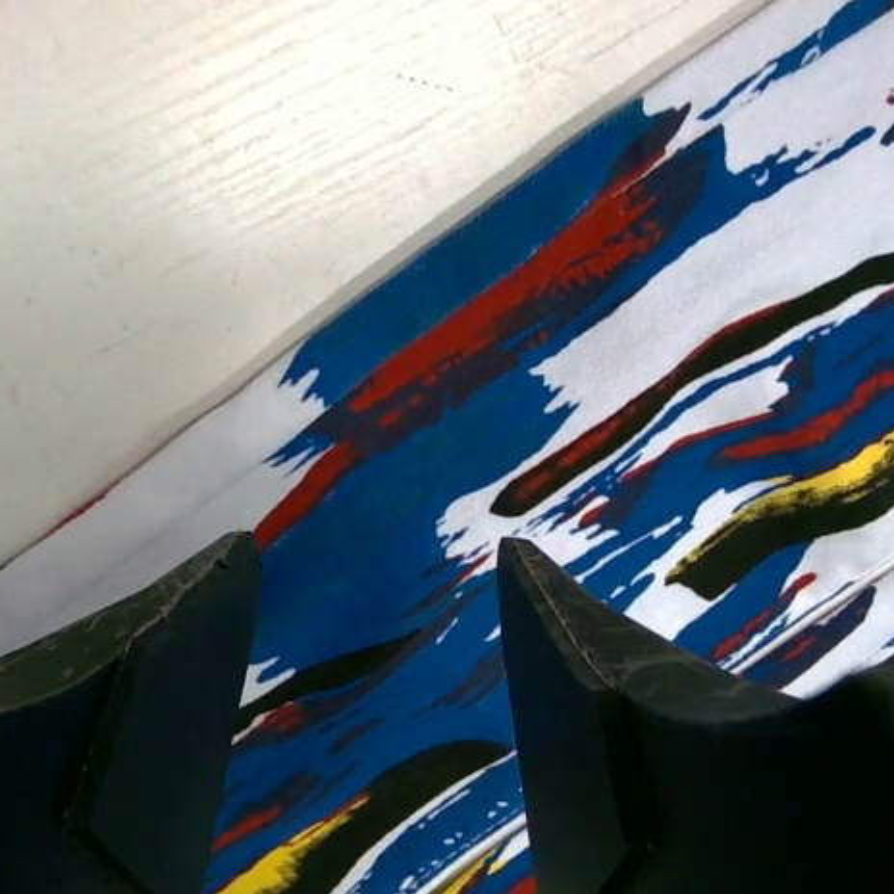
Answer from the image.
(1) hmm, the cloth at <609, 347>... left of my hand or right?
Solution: right
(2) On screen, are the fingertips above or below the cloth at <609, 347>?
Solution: below
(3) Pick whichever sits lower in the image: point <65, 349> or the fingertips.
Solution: the fingertips
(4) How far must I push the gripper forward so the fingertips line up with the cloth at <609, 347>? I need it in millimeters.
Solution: 68
